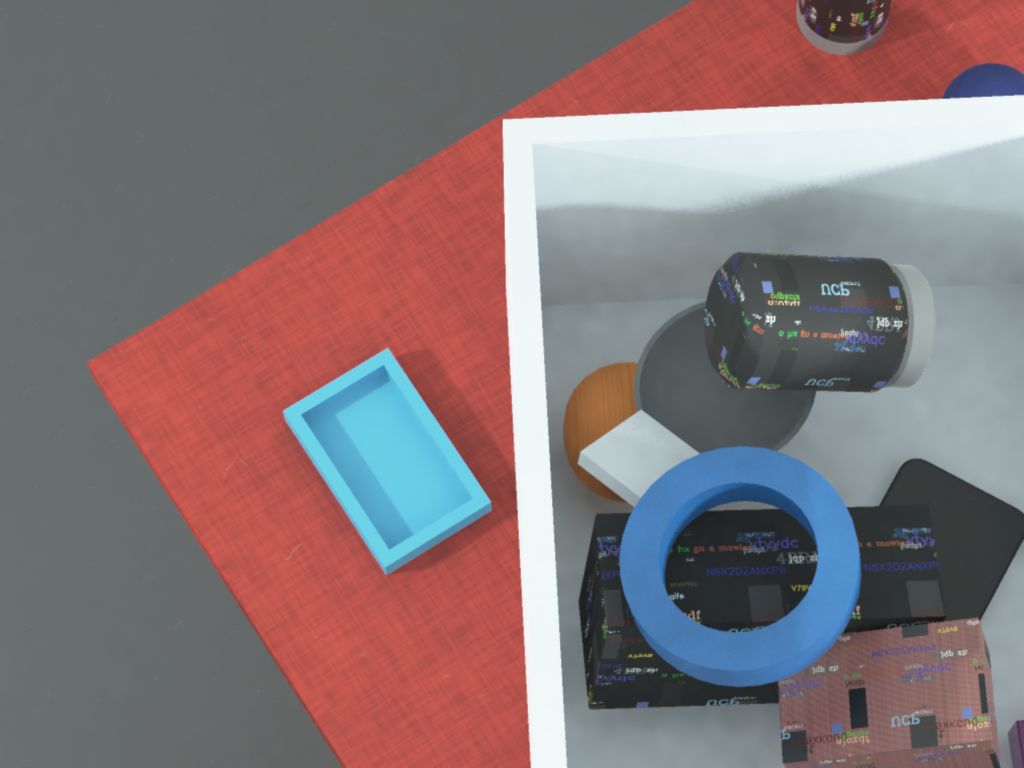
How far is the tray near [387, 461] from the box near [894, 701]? about 1.0ft
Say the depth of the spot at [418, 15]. about 7.9ft
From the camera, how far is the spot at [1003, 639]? about 5.1ft
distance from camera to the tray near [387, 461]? about 5.2ft
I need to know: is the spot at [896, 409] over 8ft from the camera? no
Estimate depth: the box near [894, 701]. about 4.6ft
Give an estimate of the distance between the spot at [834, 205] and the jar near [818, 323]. about 0.3ft
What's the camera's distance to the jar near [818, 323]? about 4.7ft
